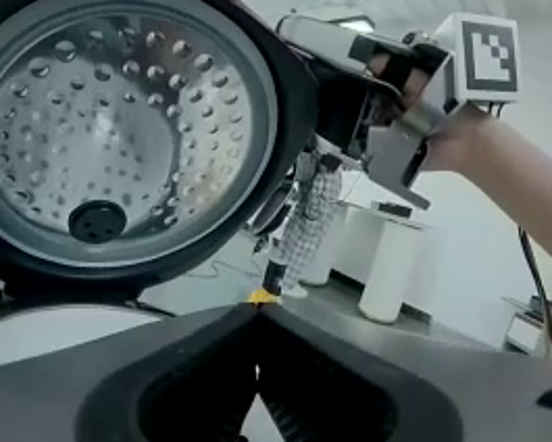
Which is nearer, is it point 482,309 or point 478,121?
point 478,121

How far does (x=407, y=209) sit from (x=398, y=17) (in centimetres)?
190.2

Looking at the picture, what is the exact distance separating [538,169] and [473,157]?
5.8 cm

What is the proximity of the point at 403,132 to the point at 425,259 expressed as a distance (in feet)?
8.224

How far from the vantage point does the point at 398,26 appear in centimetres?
265.0

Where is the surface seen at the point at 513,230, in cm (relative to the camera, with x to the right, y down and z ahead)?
(168.8, 13.3, 202.0)

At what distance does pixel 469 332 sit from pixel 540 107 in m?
1.729

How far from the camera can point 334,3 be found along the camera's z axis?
2.599 meters

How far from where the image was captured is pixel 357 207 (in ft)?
9.101

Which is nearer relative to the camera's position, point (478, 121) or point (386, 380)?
point (386, 380)

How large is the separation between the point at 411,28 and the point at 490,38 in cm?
315.5

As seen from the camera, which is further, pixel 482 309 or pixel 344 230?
pixel 344 230

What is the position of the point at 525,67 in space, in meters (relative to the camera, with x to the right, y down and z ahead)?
(1.984, -1.078, 1.925)

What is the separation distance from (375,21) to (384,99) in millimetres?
3340

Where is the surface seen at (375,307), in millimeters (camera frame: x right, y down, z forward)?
(730, 647, 2319)

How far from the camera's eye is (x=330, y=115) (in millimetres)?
265

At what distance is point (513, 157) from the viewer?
22.9cm

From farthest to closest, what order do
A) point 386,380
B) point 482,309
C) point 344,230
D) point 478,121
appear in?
1. point 344,230
2. point 482,309
3. point 478,121
4. point 386,380

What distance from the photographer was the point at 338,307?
2.404 m

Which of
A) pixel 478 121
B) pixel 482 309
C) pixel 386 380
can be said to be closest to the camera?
pixel 386 380

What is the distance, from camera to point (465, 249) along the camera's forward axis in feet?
7.359

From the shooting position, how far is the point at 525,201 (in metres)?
0.237

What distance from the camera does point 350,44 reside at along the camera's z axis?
202 mm
